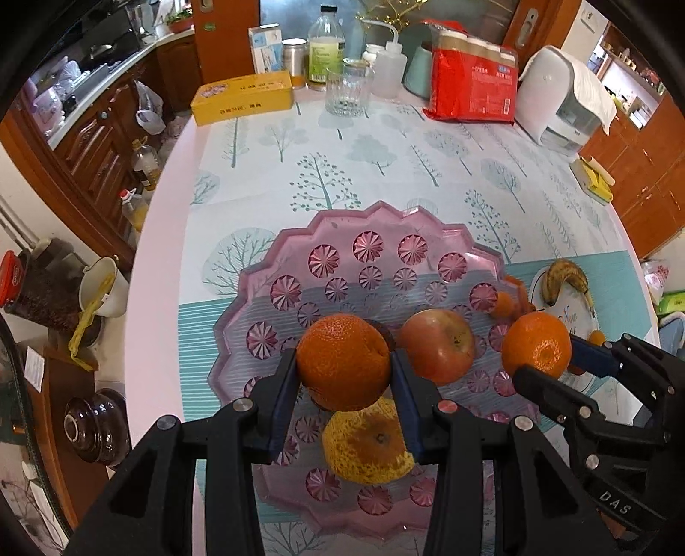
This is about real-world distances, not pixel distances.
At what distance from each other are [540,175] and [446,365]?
20.47 inches

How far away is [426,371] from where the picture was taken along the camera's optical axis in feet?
0.63

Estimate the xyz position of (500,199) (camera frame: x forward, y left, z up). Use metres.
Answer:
(0.351, -0.257, 0.146)

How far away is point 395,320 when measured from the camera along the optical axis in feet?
0.81

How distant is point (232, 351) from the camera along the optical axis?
17.5 cm

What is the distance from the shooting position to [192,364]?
8.69 inches

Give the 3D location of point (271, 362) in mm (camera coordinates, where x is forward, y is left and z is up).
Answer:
(197, 55, -57)

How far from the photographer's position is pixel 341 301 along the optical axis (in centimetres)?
24.1

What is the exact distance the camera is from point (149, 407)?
7.74 inches

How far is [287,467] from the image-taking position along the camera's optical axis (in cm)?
15.7

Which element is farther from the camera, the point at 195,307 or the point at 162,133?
the point at 162,133

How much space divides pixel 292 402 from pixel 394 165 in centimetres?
35.1

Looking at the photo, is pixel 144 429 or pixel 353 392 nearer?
pixel 353 392

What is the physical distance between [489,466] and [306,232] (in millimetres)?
234

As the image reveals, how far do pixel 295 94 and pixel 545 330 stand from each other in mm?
555

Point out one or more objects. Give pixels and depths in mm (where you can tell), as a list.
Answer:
- yellow box (243, 99): 345 mm
- red package (471, 86): 351 mm
- pink scalloped tray (372, 239): 234 mm
- red apple (438, 347): 187 mm
- yellow pear (367, 445): 145 mm
- glass (346, 92)

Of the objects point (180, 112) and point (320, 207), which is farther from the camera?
point (180, 112)

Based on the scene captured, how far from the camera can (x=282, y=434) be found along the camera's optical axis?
0.08 m
